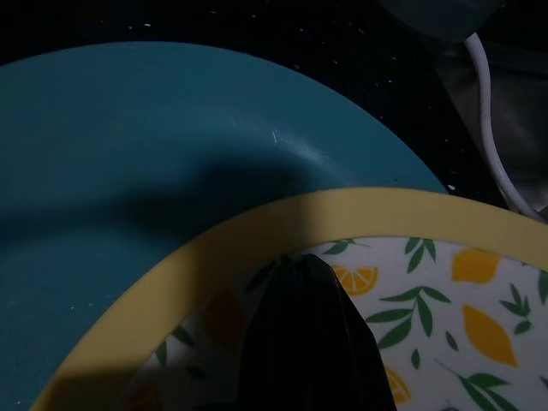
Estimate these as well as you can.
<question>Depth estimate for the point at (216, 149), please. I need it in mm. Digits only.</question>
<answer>112</answer>
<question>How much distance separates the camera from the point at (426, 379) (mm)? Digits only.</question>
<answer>97</answer>
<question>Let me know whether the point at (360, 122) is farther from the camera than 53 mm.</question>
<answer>Yes.</answer>
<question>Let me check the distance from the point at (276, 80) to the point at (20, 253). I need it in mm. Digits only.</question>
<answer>97</answer>
